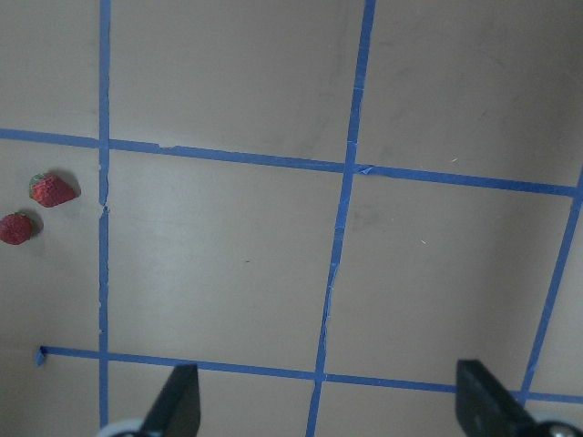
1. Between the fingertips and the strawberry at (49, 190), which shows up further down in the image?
The fingertips
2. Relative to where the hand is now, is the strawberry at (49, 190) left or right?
left
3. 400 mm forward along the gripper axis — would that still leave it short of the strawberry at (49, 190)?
No
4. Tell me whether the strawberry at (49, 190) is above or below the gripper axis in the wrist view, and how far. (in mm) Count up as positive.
60
